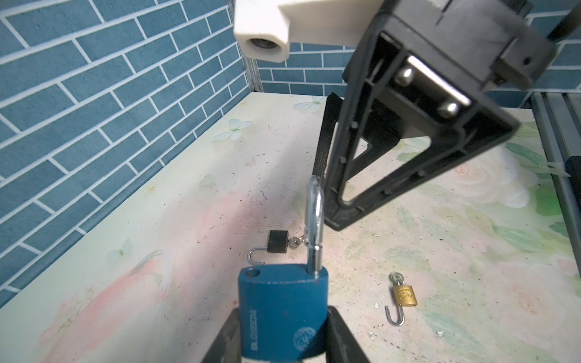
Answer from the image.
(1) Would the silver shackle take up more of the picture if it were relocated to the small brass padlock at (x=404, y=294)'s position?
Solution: no
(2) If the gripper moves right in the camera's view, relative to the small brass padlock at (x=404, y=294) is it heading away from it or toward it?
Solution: toward it
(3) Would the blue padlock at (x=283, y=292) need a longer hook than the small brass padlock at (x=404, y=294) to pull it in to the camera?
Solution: no
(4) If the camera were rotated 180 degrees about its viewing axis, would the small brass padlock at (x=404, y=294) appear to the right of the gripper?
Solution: no
